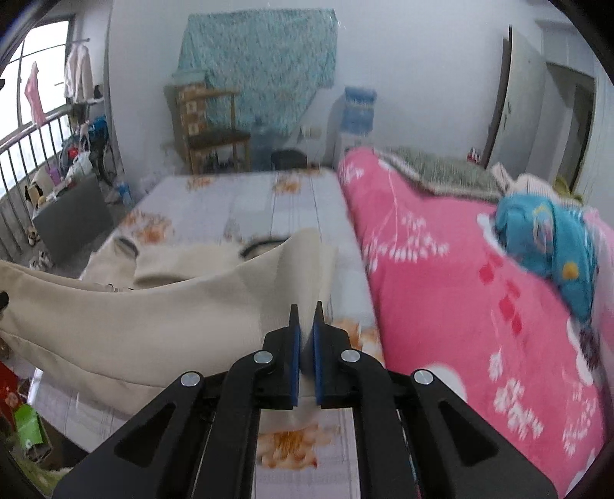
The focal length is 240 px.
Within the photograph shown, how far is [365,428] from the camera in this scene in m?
0.05

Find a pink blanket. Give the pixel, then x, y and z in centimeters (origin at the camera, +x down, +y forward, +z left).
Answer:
(461, 292), at (6.4, 32.6, -26.1)

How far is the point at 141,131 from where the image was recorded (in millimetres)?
1333

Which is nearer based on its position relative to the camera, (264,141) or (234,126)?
(234,126)

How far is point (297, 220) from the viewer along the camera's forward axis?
51.1cm

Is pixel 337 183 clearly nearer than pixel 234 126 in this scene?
Yes

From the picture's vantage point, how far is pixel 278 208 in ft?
1.80

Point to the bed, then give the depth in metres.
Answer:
(238,204), 0.564 metres

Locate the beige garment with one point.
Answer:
(154, 319)

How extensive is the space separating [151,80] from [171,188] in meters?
1.54

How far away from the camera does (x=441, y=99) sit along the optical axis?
1504 mm

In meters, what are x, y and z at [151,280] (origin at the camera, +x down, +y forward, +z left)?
(0.044, 0.329, 0.251)

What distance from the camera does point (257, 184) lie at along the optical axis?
651 millimetres

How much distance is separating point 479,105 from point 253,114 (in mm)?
2147

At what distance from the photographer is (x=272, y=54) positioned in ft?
4.49

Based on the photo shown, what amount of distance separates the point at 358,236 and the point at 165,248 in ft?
1.26

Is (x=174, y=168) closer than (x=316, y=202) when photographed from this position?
No

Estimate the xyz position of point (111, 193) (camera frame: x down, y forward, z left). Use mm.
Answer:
(-507, 1448, 1619)

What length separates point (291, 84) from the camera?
154.6cm

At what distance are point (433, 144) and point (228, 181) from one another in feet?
6.58
